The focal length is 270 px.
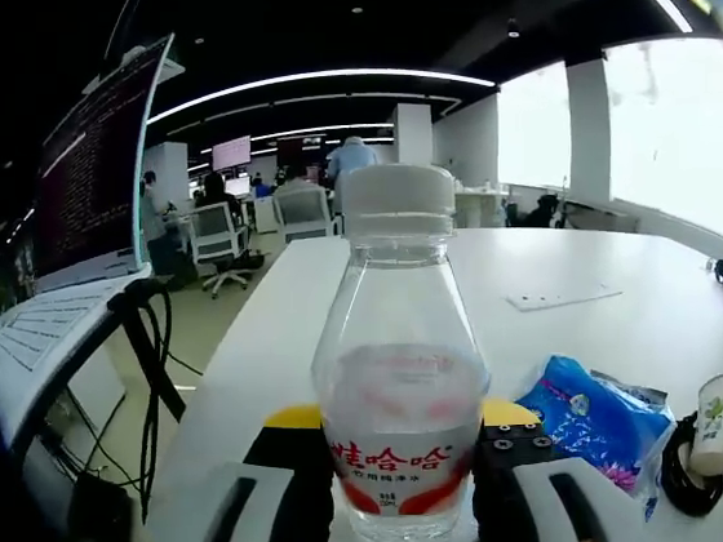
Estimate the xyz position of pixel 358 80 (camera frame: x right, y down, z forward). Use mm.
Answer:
(-156, -3357, 3973)

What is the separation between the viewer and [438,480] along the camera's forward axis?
62 millimetres

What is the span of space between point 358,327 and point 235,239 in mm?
2716

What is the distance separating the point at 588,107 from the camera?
5.817ft

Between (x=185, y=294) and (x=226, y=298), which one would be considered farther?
(x=185, y=294)

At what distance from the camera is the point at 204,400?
235 mm

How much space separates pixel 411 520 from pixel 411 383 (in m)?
0.062

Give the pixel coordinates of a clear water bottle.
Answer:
(399, 293)

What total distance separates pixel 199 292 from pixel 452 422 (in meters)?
3.299

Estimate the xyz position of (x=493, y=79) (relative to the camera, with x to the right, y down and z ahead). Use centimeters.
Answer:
(200.7, -317.2, 323.4)

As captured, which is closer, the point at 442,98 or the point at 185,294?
the point at 185,294

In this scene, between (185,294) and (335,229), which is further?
(185,294)

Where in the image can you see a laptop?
(89, 164)

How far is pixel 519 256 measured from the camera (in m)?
0.607

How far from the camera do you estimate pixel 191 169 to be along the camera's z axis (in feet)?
16.652

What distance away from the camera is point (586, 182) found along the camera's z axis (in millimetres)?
2102

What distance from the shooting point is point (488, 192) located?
3005 mm

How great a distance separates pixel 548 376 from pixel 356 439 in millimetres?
196

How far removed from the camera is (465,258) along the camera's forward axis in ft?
1.988

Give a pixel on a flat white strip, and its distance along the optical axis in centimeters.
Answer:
(563, 298), 37.9 centimeters
